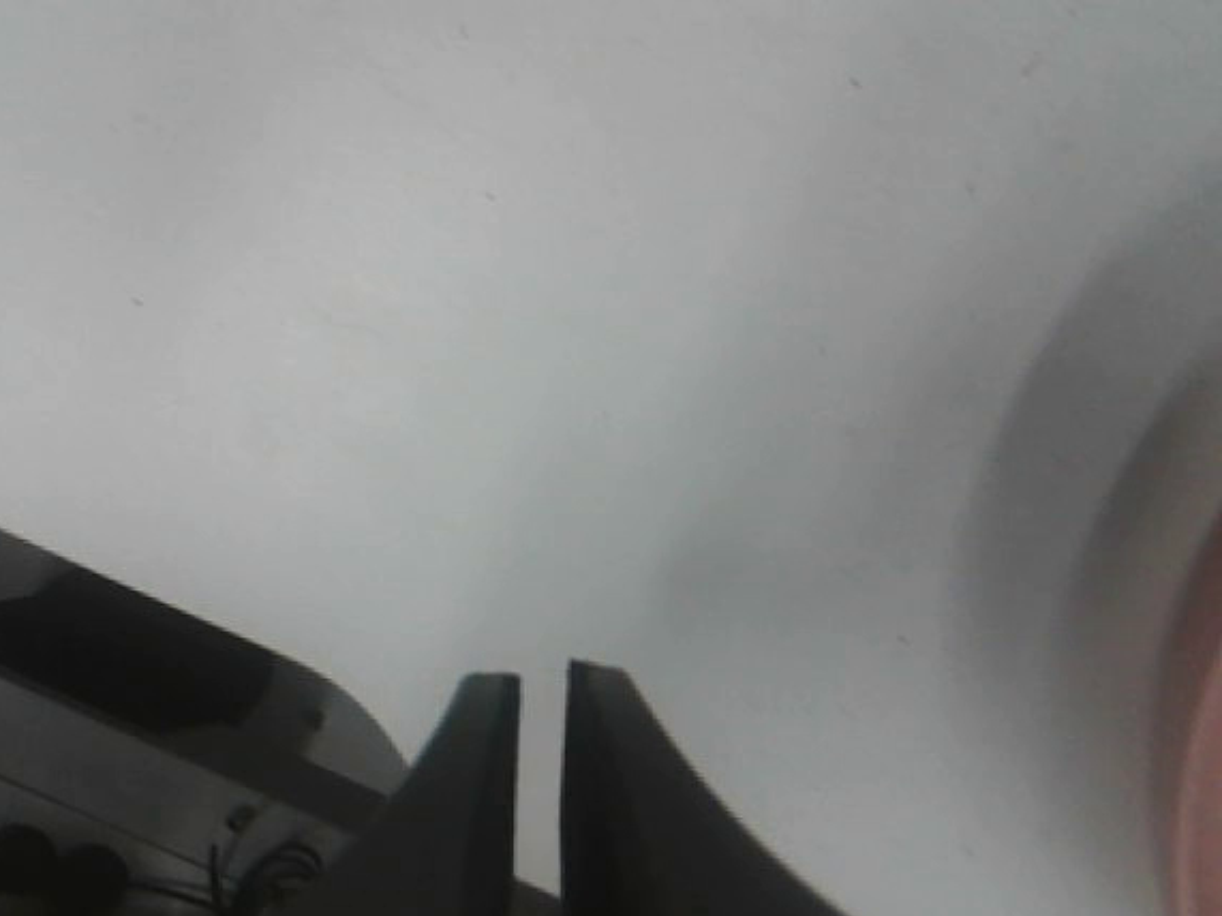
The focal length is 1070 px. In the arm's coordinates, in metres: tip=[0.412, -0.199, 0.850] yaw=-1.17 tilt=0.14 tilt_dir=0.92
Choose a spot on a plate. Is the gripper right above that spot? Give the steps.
Plate: pixel (1201, 855)
Spot straight below the gripper: (560, 511)
Gap right in the picture ~ 0.127 m
Gap up in the picture ~ -0.062 m
Picture right, in the arm's axes = (cos(yaw), sin(yaw)) = (cos(-1.17), sin(-1.17)) = (0.390, -0.921)
Picture up, in the arm's axes = (-sin(yaw), cos(yaw)) = (0.921, 0.390)
Move = gap right * picture right + gap up * picture up = 0.127 * (0.390, -0.921) + (-0.062) * (0.921, 0.390) = (-0.008, -0.141) m
Target = tip + move = (0.412, -0.199) + (-0.008, -0.141) = (0.404, -0.340) m
Length of the move = sqrt((-0.008)**2 + (-0.141)**2) = 0.141 m
Lined up (within 0.02 m)? 0.141 >= 0.02, so no
